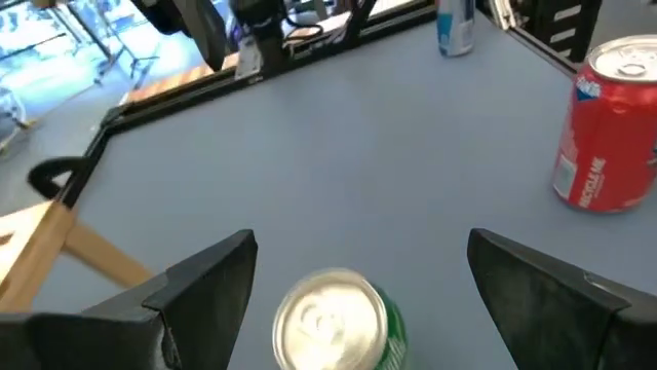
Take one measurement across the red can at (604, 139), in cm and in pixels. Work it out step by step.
Actual span ≈ 12.7 cm
Edges: (604, 44), (604, 211)
Span in the image = 211 - 44 = 167 px
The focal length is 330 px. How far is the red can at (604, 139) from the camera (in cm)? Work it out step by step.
Depth = focal length * actual span / span in the image = 330 * 12.7 / 167 = 25.1 cm
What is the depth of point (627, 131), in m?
0.21
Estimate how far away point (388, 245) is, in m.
0.33
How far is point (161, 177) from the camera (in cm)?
53.3
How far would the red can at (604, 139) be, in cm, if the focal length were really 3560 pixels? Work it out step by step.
Depth = focal length * actual span / span in the image = 3560 * 12.7 / 167 = 270.7 cm
